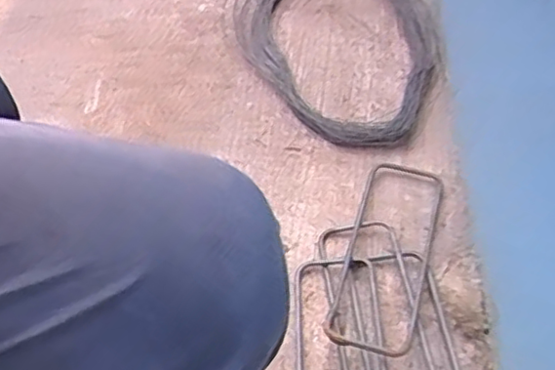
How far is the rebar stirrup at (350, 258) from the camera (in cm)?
61.0
